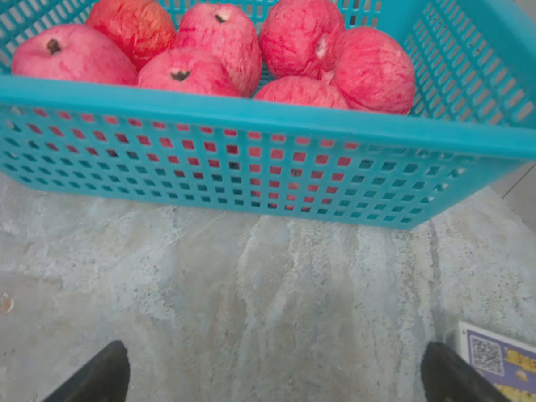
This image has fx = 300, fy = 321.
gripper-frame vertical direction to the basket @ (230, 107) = up
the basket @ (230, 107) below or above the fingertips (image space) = above
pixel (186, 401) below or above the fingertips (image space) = below
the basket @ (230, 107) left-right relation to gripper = left
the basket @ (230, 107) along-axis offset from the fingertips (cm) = 5
